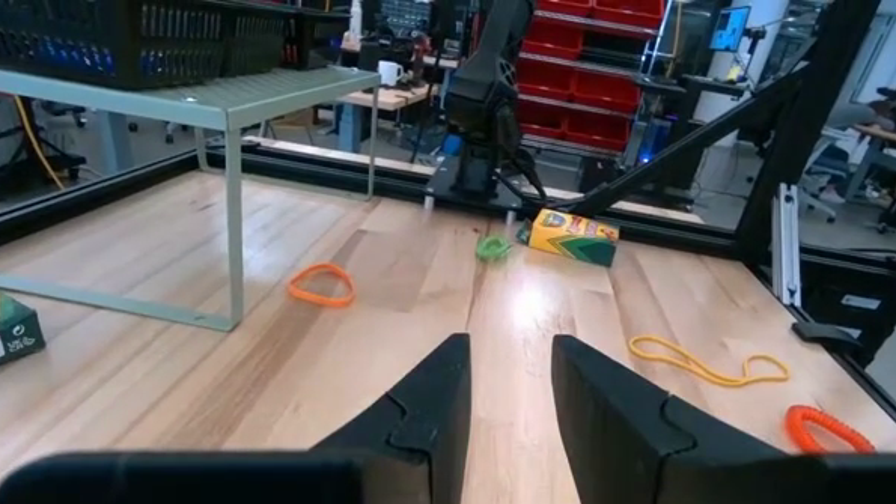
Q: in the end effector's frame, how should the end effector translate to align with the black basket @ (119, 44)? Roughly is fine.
The move is 202 mm to the left and 84 mm up.
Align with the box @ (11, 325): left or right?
Looks like left.
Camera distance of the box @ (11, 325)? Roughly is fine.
Depth: 279 mm.
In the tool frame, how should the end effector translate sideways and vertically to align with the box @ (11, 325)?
In the gripper's frame, pointing the fingers straight at the box @ (11, 325) calls for a shift of 275 mm to the left and 67 mm down.
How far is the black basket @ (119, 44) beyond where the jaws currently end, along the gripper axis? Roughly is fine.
Something like 193 mm.
